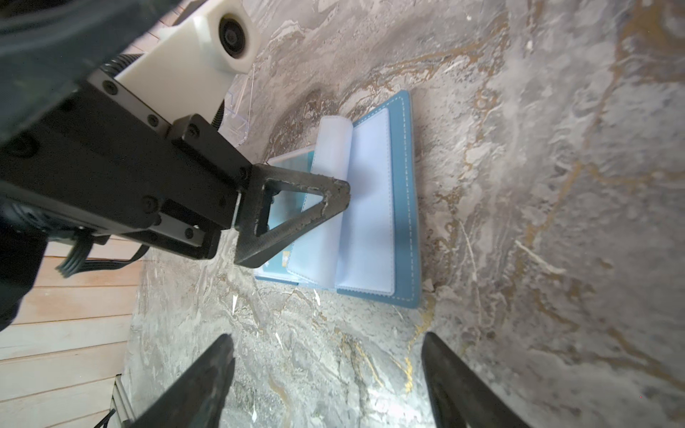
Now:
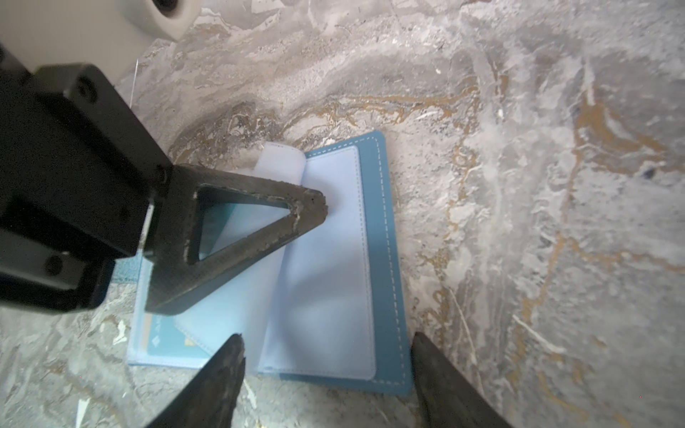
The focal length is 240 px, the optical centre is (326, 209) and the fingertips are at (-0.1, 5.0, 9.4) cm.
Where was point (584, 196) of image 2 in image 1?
[615, 116]
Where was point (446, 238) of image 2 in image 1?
[461, 178]
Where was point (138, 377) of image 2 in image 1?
[259, 284]
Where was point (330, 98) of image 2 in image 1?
[373, 71]
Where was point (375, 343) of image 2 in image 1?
[394, 272]
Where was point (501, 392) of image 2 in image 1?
[496, 304]
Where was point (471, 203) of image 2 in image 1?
[487, 142]
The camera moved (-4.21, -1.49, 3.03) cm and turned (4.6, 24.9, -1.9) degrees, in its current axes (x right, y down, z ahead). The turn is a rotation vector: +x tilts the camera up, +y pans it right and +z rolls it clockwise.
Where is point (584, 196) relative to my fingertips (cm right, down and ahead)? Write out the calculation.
In image 1: (615, 116)
Lens distortion: small
Corrected for the turn = (615, 116) rotated by (-4.6, -24.9, 1.9) degrees = (438, 166)
Parallax in x = 438 - 584 = -146 px
Pixels from centre = 438 - 326 = 112 px
Depth = (focal length * move right - pixels from centre * move ahead) / parallax = (240 * (-4.21) - 112 * 3.03) / (-146) = (-1010.4 - 339.36) / (-146) = -1349.76 / (-146) = 9.2 cm
Right of the camera = (x - centre x) * depth / focal length = (584 - 326) * 9.2 / 240 = 9.9 cm
Down from the camera = (y - centre y) * depth / focal length = (196 - 209) * 9.2 / 240 = -0.5 cm
Offset = (right, down, depth) - fingertips = (9.9, -0.5, 9.2) - (-0.1, 5.0, 9.4) = (10.0, -5.5, -0.2) cm
Is that point where the fingertips would close? no
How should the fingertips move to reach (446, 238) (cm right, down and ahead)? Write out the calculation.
In image 1: (461, 178)
Lens distortion: small
Corrected for the turn = (461, 178) rotated by (-4.6, -24.9, 1.9) degrees = (345, 203)
Parallax in x = 345 - 446 = -101 px
Pixels from centre = 345 - 326 = 19 px
Depth = (focal length * move right - pixels from centre * move ahead) / parallax = (240 * (-4.21) - 19 * 3.03) / (-101) = (-1010.4 - 57.57) / (-101) = -1067.97 / (-101) = 10.6 cm
Right of the camera = (x - centre x) * depth / focal length = (446 - 326) * 10.6 / 240 = 5.3 cm
Down from the camera = (y - centre y) * depth / focal length = (238 - 209) * 10.6 / 240 = 1.3 cm
Offset = (right, down, depth) - fingertips = (5.3, 1.3, 10.6) - (-0.1, 5.0, 9.4) = (5.4, -3.7, 1.2) cm
Is that point where the fingertips would close? no
